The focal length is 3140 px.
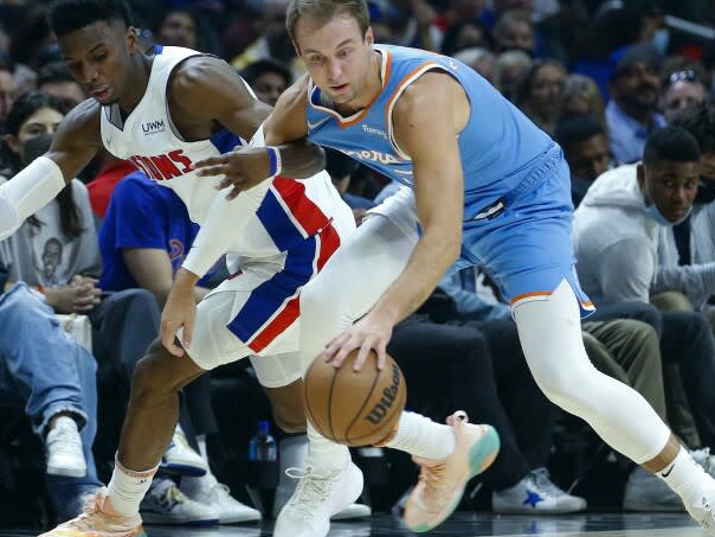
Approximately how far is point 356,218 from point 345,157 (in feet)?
1.88

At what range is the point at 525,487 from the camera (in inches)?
524

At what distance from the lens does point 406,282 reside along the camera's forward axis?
7.70m

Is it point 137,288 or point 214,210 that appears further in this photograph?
point 137,288

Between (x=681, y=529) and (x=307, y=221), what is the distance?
89.9 inches

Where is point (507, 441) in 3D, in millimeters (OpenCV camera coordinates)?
(627, 723, 13174)

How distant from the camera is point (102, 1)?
32.0ft

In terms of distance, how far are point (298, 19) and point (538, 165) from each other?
1.11 metres

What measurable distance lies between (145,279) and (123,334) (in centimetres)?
47

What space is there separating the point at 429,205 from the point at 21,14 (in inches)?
540

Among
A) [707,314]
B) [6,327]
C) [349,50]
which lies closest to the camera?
[349,50]

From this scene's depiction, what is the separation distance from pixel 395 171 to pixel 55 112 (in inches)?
192

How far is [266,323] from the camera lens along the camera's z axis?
9673mm

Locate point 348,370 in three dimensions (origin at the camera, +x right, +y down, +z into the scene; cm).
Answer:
(-2, 24, 755)

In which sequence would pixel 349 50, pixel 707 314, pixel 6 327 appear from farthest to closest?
pixel 707 314, pixel 6 327, pixel 349 50

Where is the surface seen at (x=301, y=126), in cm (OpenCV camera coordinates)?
(-16, -41, 899)

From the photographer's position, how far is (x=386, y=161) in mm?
8812

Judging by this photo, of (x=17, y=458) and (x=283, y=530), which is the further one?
(x=17, y=458)

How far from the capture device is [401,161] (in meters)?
8.69

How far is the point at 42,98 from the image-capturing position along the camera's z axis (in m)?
13.6

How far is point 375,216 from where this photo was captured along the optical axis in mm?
8959

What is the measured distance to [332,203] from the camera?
33.8 feet

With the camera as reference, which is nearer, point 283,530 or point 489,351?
point 283,530
